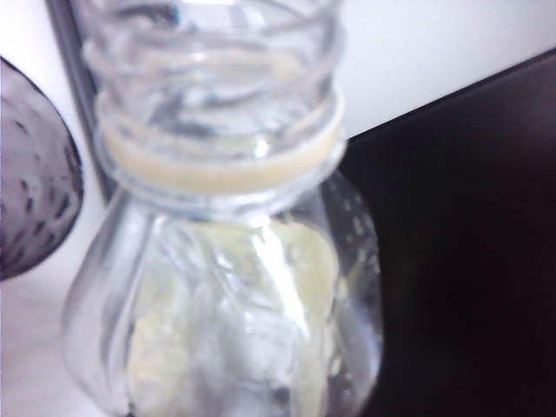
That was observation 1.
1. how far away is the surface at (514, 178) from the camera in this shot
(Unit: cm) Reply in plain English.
Around 20.1 centimetres.
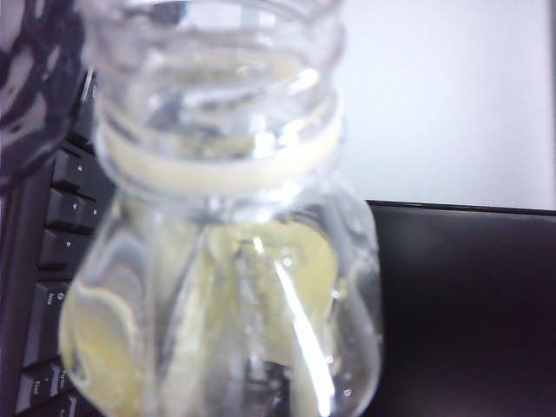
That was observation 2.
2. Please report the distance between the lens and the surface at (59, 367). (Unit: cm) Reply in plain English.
It's about 19.3 centimetres away.
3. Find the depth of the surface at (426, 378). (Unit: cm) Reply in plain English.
Roughly 19.1 centimetres.
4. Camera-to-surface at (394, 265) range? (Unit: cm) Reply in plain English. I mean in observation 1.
About 22.5 centimetres.
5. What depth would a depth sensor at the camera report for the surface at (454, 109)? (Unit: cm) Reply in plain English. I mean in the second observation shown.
I'd estimate 33.6 centimetres.
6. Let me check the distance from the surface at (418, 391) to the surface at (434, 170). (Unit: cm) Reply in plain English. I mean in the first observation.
Around 12.1 centimetres.
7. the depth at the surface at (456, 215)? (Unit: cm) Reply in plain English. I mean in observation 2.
20.7 centimetres.
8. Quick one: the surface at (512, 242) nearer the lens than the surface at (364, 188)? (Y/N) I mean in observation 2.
Y
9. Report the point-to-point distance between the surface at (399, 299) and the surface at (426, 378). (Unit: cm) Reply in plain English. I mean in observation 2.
Best guess: 3.8 centimetres.
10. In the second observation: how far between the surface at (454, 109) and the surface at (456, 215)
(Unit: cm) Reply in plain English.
They're about 16.5 centimetres apart.
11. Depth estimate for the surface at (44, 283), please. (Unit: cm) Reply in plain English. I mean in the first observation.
Its depth is about 21.7 centimetres.
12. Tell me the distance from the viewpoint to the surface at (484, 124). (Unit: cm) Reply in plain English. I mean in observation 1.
20.8 centimetres or so.
